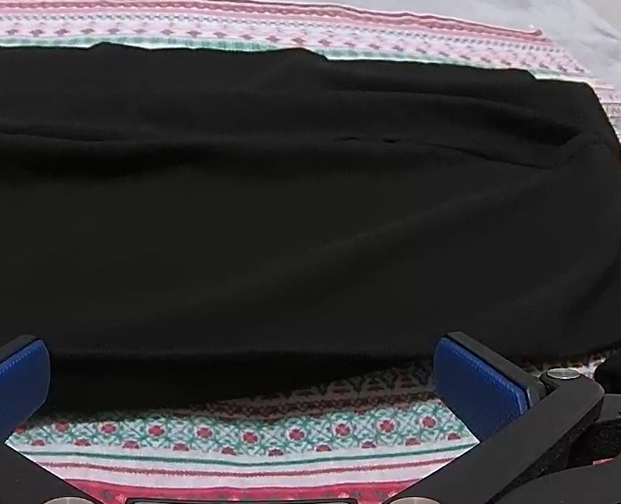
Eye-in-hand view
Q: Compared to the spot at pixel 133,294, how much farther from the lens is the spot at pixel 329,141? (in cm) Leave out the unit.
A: 14.6
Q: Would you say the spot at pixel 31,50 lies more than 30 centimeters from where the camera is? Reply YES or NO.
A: YES
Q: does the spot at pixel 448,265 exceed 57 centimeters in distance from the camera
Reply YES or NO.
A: NO
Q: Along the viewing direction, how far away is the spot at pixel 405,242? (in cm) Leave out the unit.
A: 36.1
